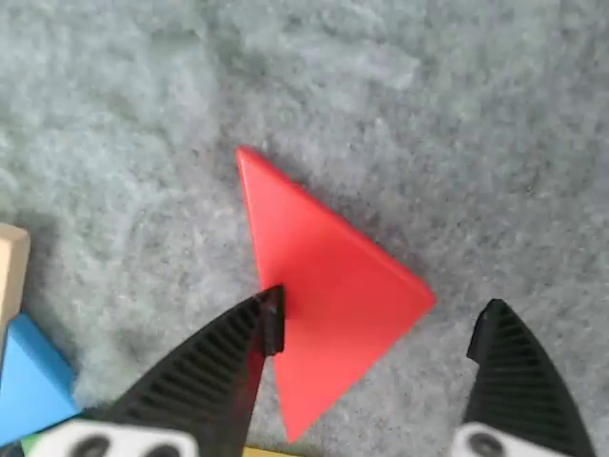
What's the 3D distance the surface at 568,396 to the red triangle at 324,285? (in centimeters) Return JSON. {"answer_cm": 5.8}
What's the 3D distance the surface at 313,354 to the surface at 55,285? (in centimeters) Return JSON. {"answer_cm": 7.5}
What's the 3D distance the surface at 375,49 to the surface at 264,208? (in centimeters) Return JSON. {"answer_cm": 4.6}
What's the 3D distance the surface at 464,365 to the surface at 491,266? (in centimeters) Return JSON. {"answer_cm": 3.3}
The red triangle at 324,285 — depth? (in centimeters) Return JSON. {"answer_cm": 11.5}
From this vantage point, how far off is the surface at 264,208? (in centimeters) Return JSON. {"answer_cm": 10.8}
